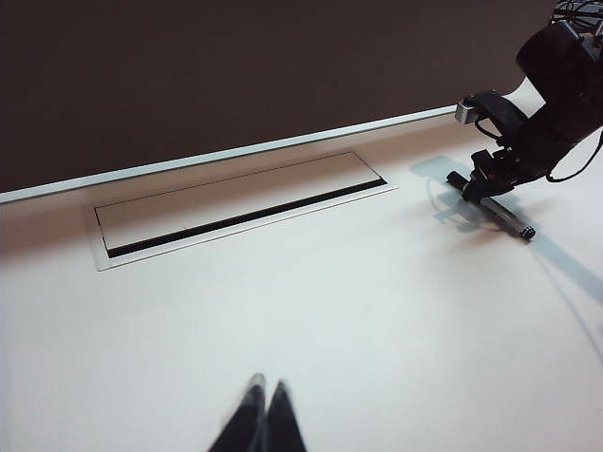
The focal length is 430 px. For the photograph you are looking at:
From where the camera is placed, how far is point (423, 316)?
435 mm

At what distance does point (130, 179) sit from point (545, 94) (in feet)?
1.65

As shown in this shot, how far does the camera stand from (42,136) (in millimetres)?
473

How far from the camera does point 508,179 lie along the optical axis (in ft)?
1.71

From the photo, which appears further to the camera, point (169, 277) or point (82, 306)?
point (169, 277)

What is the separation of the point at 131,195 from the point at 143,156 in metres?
0.05

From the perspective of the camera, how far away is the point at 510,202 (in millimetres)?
598

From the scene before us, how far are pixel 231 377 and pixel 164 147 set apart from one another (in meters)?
0.32

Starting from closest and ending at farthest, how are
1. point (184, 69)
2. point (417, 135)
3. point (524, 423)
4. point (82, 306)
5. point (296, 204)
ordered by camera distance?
point (524, 423) → point (82, 306) → point (184, 69) → point (296, 204) → point (417, 135)

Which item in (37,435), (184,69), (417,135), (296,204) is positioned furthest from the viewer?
(417,135)

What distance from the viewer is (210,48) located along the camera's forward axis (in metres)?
0.49

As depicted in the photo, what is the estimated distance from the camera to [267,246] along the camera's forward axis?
49.7 cm

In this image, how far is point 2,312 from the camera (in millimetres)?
404

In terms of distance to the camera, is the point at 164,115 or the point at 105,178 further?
the point at 105,178

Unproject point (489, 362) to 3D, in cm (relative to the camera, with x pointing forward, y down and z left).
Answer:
(39.9, 12.7, -17.5)

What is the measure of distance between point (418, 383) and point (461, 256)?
186 millimetres

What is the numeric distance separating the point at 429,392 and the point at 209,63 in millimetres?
420

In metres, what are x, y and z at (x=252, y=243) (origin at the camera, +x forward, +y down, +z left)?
(0.499, 0.020, 0.057)

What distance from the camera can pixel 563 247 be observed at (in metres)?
0.53

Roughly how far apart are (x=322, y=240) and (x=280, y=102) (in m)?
0.21

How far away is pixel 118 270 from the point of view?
0.45 m

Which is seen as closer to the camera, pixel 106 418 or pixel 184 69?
pixel 106 418

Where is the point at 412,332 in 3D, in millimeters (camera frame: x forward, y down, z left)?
(419, 104, -108)
